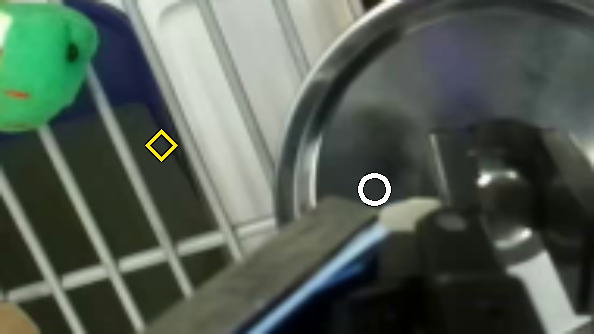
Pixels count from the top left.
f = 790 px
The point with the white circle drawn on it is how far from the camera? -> 0.199m
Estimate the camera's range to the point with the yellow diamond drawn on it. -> 0.663m
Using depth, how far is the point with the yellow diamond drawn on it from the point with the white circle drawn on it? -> 0.482m
